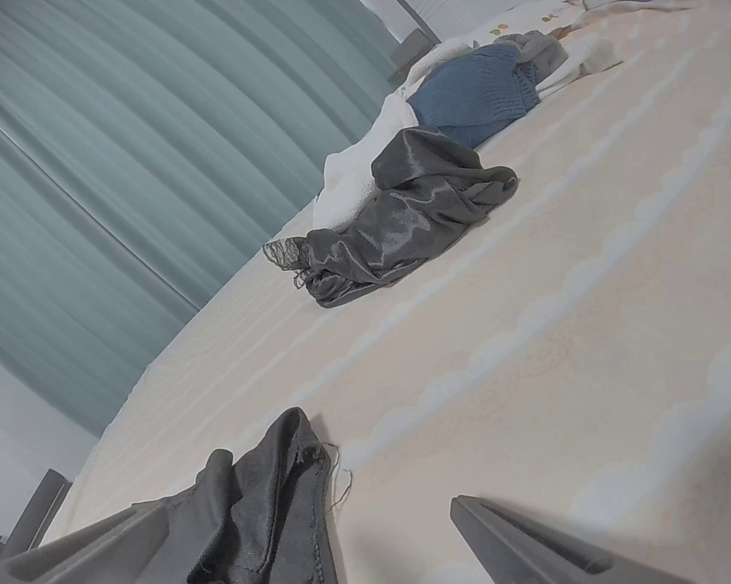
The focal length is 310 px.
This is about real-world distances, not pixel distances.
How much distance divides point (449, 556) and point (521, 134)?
1.197 feet

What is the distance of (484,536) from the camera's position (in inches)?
2.64

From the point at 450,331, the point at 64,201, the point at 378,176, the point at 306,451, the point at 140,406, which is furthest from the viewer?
the point at 64,201

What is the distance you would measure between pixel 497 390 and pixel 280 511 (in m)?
0.118

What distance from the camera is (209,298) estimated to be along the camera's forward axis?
5.160ft

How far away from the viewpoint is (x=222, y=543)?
11.9 centimetres

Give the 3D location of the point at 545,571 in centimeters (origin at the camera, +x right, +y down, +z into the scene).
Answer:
(4.2, 5.5, 4.6)

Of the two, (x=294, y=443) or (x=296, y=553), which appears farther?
(x=294, y=443)

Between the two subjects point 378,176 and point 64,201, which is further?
point 64,201

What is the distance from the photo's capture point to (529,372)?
11.8 centimetres

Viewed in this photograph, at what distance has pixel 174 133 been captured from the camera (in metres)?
1.253

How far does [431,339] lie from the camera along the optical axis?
0.558 feet

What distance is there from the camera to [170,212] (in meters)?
1.374

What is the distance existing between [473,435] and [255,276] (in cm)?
73.9

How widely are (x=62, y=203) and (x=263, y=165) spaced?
1131mm

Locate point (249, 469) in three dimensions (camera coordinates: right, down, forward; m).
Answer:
(-0.064, 0.101, 0.151)

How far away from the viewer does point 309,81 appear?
131.5cm

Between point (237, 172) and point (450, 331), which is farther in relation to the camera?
point (237, 172)

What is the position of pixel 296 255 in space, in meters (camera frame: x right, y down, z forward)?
(-0.068, -0.038, 0.314)

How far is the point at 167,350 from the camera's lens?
1.150 meters

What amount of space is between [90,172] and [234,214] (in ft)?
2.683

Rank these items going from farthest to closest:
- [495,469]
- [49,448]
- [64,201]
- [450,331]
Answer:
[49,448]
[64,201]
[450,331]
[495,469]

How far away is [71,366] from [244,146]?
184.0 centimetres
